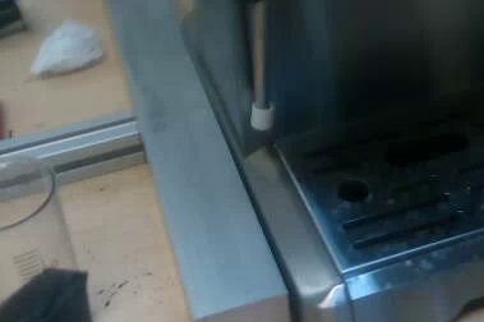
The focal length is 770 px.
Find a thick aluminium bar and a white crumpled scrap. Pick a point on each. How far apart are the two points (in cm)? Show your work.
Thick aluminium bar: at (202, 238), depth ≈ 43.6 cm
White crumpled scrap: at (68, 49), depth ≈ 64.3 cm
Offset across the image ≈ 18.5 cm
Depth offset = 64.3 - 43.6 = 20.7 cm
Straight-line distance = √(offset across the image² + depth offset²) = √(18.5² + 20.7²) = 27.8 cm
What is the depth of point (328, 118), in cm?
48.8
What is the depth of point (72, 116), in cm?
60.1
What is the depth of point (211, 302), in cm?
40.3
